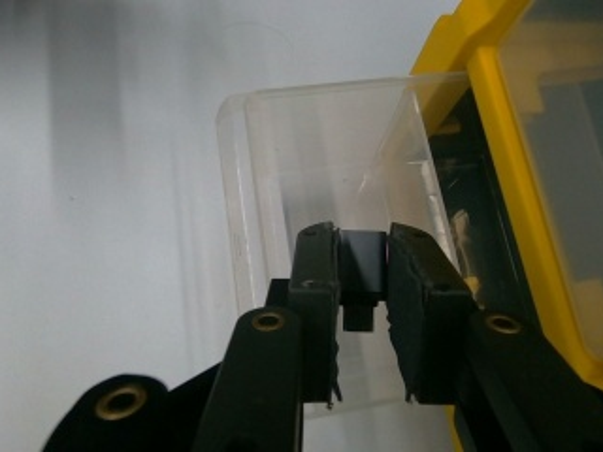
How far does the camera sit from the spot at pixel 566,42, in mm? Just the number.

119

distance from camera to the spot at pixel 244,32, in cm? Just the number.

28.6

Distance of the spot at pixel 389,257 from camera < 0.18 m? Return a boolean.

true

